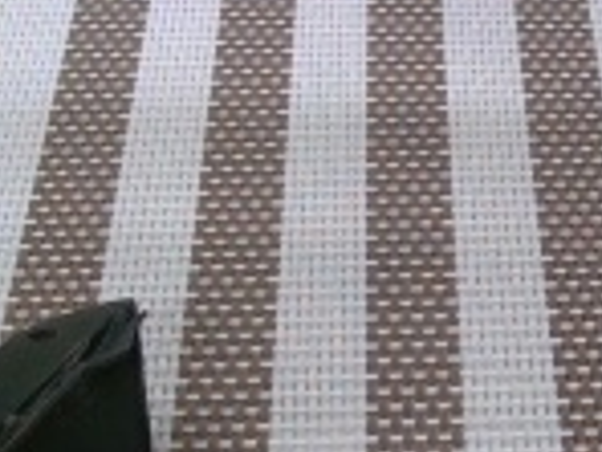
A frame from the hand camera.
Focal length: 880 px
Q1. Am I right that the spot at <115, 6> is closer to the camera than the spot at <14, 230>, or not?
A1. no

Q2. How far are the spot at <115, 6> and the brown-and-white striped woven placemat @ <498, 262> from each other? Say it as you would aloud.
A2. seventy-four millimetres

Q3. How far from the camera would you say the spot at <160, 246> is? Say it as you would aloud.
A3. one hundred twenty millimetres

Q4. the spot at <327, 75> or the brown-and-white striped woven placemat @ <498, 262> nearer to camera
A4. the brown-and-white striped woven placemat @ <498, 262>

